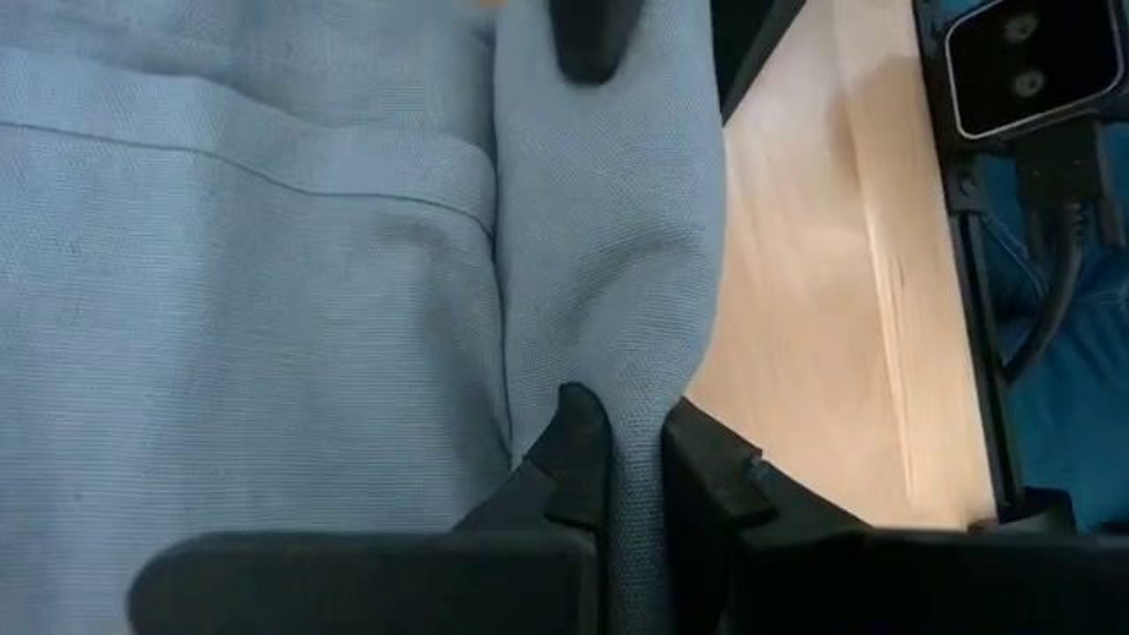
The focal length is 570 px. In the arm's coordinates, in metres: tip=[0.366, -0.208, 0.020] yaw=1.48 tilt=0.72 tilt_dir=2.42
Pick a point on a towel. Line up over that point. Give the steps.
Towel: pixel (621, 378)
Going straight down, the gripper lands at: (583, 426)
Gap right in the image ≈ -0.011 m, ignoring height (the point only appears right of the landing spot because of the viewpoint)
Gap up in the image ≈ 0.006 m
Image right, in the arm's axes = (cos(yaw), sin(yaw)) = (cos(1.48), sin(1.48)) = (0.091, 0.996)
Image up, in the arm's axes = (-sin(yaw), cos(yaw)) = (-0.996, 0.091)
Move = gap right × image right + gap up × image up = -0.011 × (0.091, 0.996) + 0.006 × (-0.996, 0.091) = (-0.007, -0.010) m
Target = tip + move = (0.366, -0.208) + (-0.007, -0.010) = (0.359, -0.218) m
Length of the move = √((-0.007)² + (-0.010)²) = 0.012 m
Already lined up (within 0.02 m)? 0.012 < 0.02, so yes
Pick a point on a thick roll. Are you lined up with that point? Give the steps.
Thick roll: pixel (609, 231)
Going straight down, the gripper lands at: (583, 426)
Gap right in the image ≈ -0.008 m, ignoring height (the point only appears right of the landing spot because of the viewpoint)
Gap up in the image ≈ 0.034 m
Image right, in the arm's axes = (cos(yaw), sin(yaw)) = (cos(1.48), sin(1.48)) = (0.091, 0.996)
Image up, in the arm's axes = (-sin(yaw), cos(yaw)) = (-0.996, 0.091)
Move = gap right × image right + gap up × image up = -0.008 × (0.091, 0.996) + 0.034 × (-0.996, 0.091) = (-0.035, -0.005) m
Target = tip + move = (0.366, -0.208) + (-0.035, -0.005) = (0.331, -0.213) m
Length of the move = √((-0.035)² + (-0.005)²) = 0.035 m
Lined up (within 0.02 m)? 0.035 ≥ 0.02, so no
